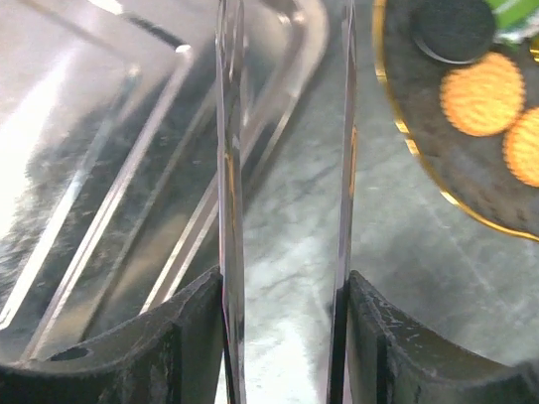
**Sliding a ruler held flat across the picture from its top edge downward, which of the black treat or the orange biscuit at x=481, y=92 does the ruler reach first? Return JSON.**
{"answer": "the black treat"}

**If this photo were cropped to just its left half, would most of the orange biscuit survive the crop? Return JSON.**
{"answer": "no"}

